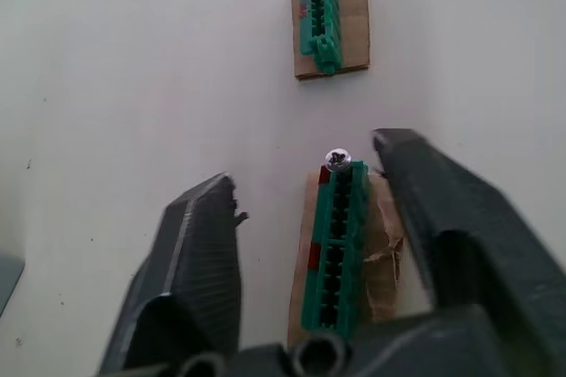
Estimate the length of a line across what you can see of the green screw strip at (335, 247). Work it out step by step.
True size ≈ 1.4 cm
Endpoints: (311, 245), (364, 251)
Size in pixels = sqrt((364 - 311)^2 + (251 - 245)^2) = 53 px
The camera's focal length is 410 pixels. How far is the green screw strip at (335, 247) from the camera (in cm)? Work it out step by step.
Distance = focal length * true size / size in pixels = 410 * 1.4 / 53 = 10.8 cm
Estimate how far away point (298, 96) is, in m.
0.14
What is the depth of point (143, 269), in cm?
7.0
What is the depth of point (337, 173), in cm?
10.6
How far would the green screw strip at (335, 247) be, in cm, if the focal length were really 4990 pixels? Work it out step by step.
Distance = focal length * true size / size in pixels = 4990 * 1.4 / 53 = 131.8 cm
